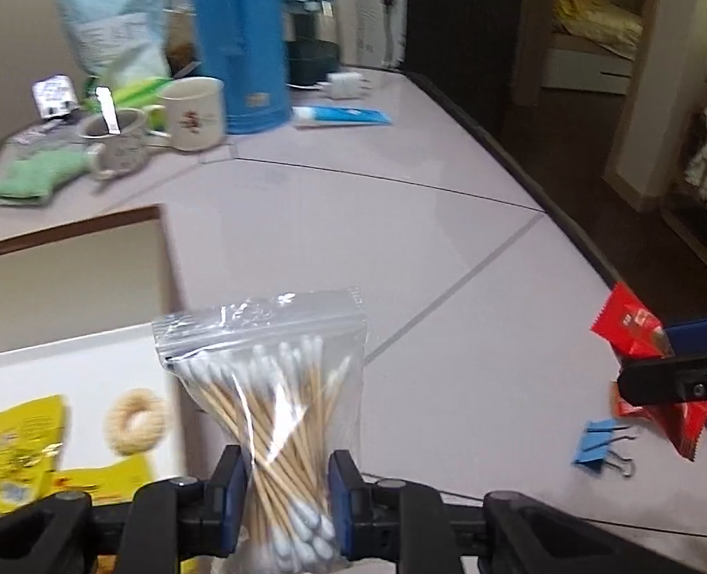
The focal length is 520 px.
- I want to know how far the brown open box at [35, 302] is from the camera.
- 0.367 metres
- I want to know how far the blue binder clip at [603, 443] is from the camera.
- 0.345 metres
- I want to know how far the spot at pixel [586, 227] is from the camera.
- 1.937 metres
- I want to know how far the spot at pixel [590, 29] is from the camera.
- 2.838 metres
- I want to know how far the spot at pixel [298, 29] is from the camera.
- 0.785 metres
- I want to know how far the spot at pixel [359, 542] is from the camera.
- 0.092 metres
